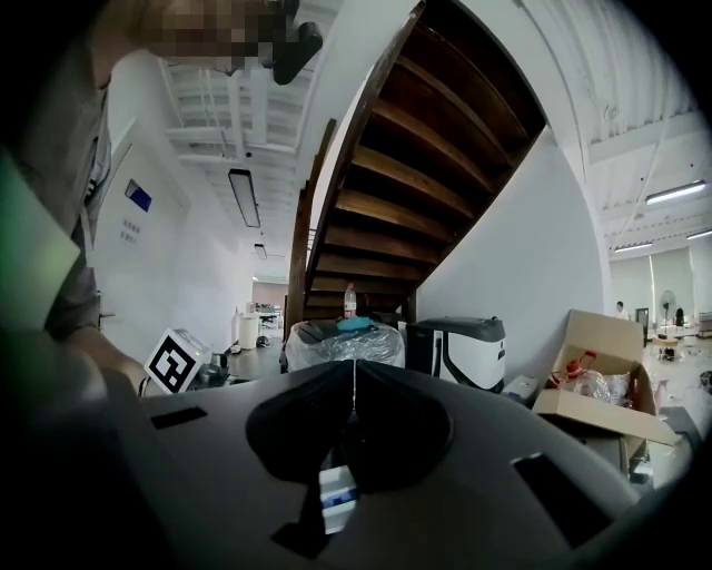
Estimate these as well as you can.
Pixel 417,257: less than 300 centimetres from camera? Yes
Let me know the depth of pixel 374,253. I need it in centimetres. 140.1 centimetres
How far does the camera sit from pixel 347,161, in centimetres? 75.0 centimetres
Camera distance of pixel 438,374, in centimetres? 94.6 centimetres
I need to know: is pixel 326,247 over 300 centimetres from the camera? No
